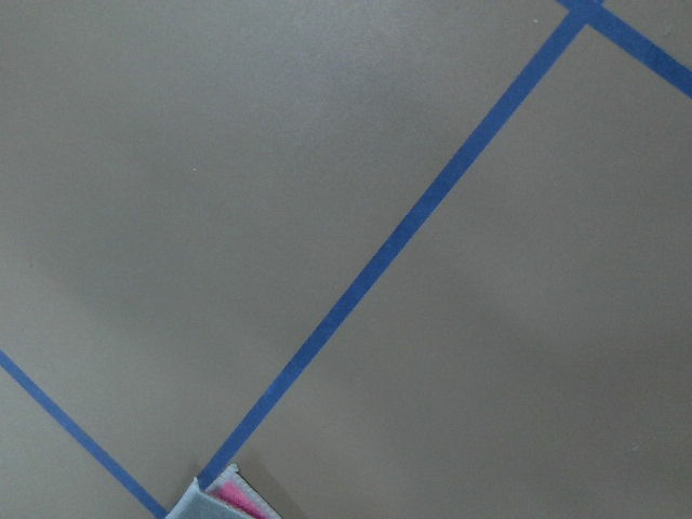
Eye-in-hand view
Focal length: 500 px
The z-distance from the camera to pixel (x=256, y=273) is 304 millimeters.
In this image, the depth of pixel (x=324, y=474) is roughly 306 millimeters.
Relative to the camera, pixel (x=382, y=131) sits at a depth of 276 millimeters.
The camera is separated from pixel (x=114, y=76) by 314 millimeters.
The actual distance between pixel (x=324, y=474) and pixel (x=256, y=273) is close to 130 millimeters.
Pixel (x=218, y=70) sits 296 millimeters from the camera.
The distance between the lens and pixel (x=228, y=429) is 320 millimeters.
Straight-line distance, pixel (x=382, y=131) to pixel (x=218, y=70): 106 millimeters.
